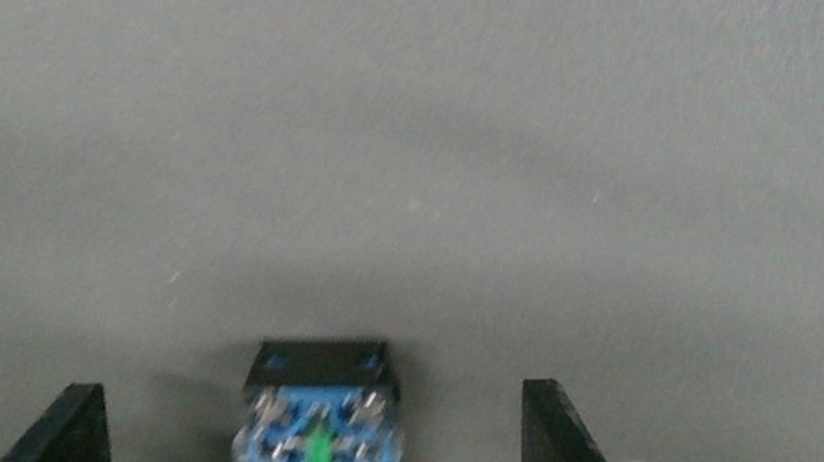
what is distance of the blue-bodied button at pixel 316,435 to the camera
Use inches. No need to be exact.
6

